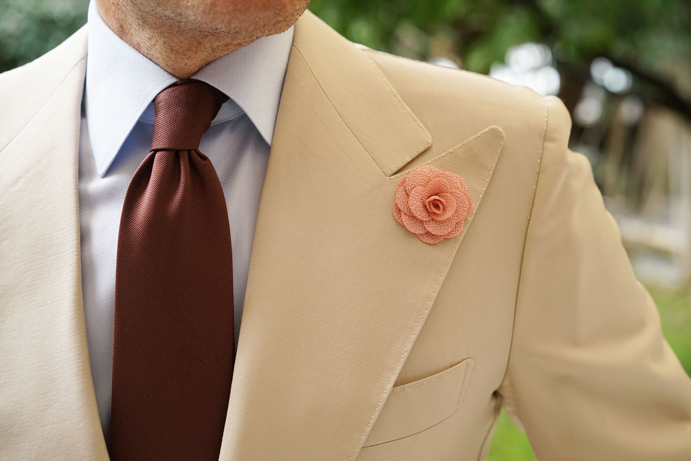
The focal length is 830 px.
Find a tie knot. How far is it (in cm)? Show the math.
Position in the image: (184, 114)
Opposite edges: (154, 149), (209, 84)
Apparent span = sqrt((209 - 154)**2 + (149 - 84)**2) = 85 px
Actual span ~ 5.3 cm
Distance = focal length * actual span / apparent span = 830 * 5.3 / 85 = 51.8 cm
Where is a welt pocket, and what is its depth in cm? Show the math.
Position in the image: (422, 404)
Opposite edges: (364, 444), (473, 367)
Apparent span = sqrt((473 - 364)**2 + (444 - 367)**2) = 133 px
Actual span ~ 8.3 cm
Distance = focal length * actual span / apparent span = 830 * 8.3 / 133 = 51.8 cm
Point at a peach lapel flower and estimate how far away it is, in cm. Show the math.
Position in the image: (432, 203)
Opposite edges: (396, 187), (465, 219)
Apparent span = sqrt((465 - 396)**2 + (219 - 187)**2) = 76 px
Actual span ~ 4.6 cm
Distance = focal length * actual span / apparent span = 830 * 4.6 / 76 = 50.2 cm
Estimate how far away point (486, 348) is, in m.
0.529
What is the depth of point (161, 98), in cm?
52.6
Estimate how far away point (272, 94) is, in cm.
53.4
